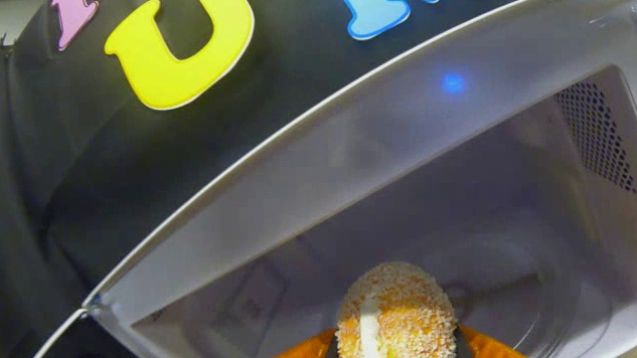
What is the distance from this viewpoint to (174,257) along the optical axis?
11.3 cm

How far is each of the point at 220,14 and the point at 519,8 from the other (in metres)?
0.576

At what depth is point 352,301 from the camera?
13.3 cm

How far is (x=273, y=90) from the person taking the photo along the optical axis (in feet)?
1.697

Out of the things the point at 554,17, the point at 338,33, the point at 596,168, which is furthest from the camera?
the point at 338,33

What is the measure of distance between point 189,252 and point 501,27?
12.6 cm

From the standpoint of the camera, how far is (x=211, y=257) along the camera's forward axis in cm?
10.8

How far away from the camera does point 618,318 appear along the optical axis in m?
0.110

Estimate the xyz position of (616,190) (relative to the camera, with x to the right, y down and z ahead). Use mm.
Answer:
(136, 4, 102)

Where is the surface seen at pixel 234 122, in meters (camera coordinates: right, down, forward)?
(-0.148, -0.111, 0.541)

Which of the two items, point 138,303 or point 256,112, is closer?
point 138,303

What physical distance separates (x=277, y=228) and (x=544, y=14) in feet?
0.336

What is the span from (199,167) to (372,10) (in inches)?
16.69

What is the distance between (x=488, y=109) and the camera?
71mm

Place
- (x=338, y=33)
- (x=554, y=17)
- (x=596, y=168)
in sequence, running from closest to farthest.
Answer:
1. (x=554, y=17)
2. (x=596, y=168)
3. (x=338, y=33)

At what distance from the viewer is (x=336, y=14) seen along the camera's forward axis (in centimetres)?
46.9

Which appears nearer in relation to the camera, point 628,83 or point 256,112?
point 628,83

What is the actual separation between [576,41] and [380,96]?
0.057 m

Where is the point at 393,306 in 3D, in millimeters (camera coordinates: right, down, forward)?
(30, 60, 122)

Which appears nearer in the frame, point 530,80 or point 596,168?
point 530,80

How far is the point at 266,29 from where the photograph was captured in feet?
1.636

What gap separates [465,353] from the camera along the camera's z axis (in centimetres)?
9.9

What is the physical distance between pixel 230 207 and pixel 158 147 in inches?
22.12
